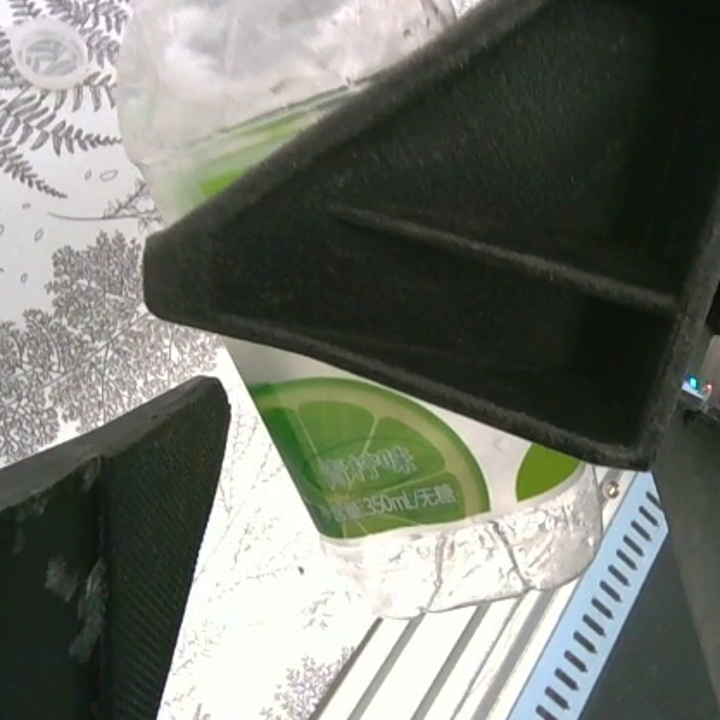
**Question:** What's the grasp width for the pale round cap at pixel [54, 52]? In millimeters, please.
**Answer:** 34 millimeters

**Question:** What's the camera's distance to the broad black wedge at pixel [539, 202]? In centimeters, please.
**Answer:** 8.9 centimeters

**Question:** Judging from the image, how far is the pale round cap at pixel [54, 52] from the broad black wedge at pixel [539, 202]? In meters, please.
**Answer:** 0.334 meters

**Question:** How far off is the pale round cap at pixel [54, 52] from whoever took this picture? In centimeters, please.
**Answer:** 33.2 centimeters

